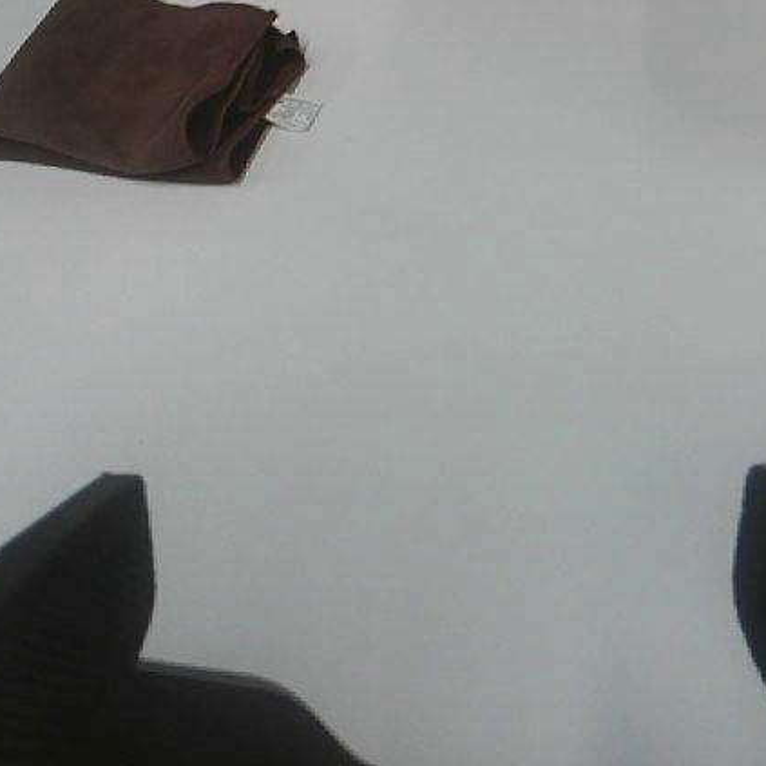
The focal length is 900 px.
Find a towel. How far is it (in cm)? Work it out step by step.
Position in the image: (136, 78)
Endpoints: (7, 65), (317, 108)
Span in pixels = √((317 − 7)² + (108 − 65)²) = 313 px
True span ≈ 18.7 cm
Depth = focal length × true span ÷ span in pixels = 900 × 18.7 ÷ 313 = 53.8 cm
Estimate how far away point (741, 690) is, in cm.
31.6
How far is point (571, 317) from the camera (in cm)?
41.8
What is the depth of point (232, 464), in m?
0.388
